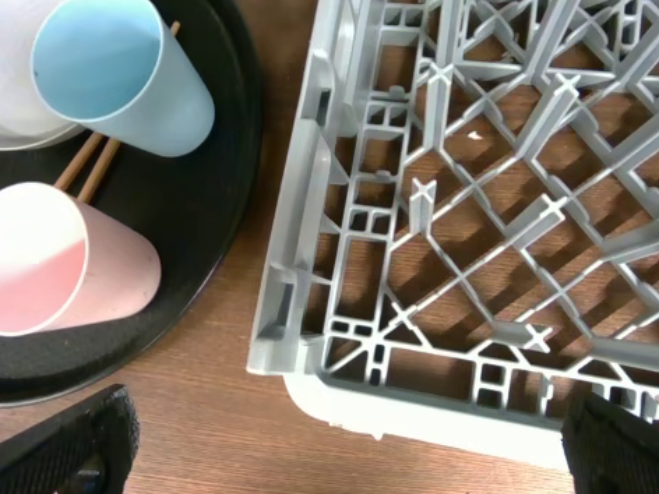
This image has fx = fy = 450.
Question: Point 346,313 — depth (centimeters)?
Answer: 28.0 centimeters

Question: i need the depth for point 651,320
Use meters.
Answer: 0.229 meters

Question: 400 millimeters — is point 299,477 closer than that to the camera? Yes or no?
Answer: yes

